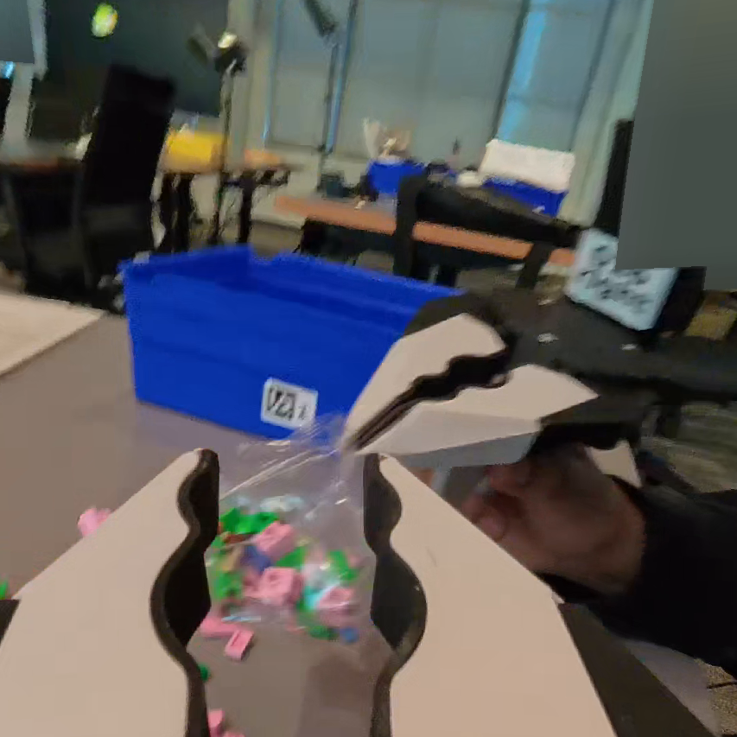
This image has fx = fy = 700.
(1) how far the blue plastic bin at (263, 339) from the point at (71, 563)
Give it in inches. Leave out the unit.
Solution: 16.1
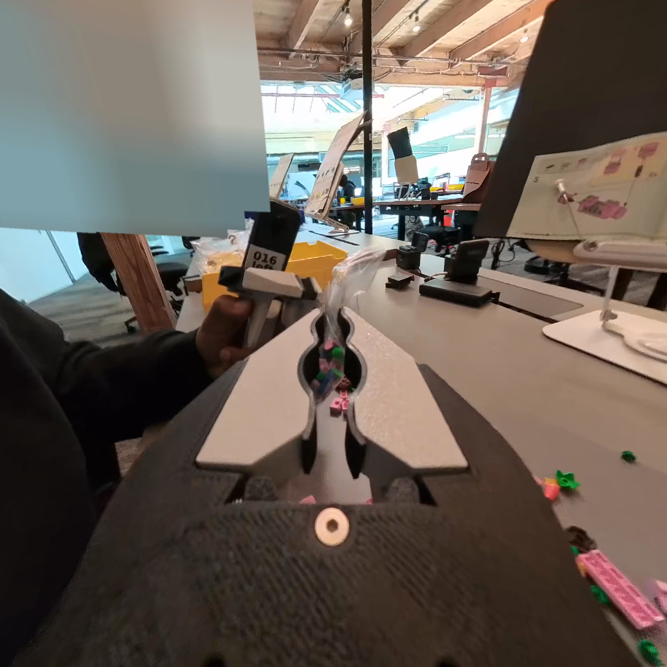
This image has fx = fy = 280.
(2) how far the point at (271, 30) from the instruction booklet at (592, 195)
Give it in inches. Leave out the unit.
Solution: 265.4
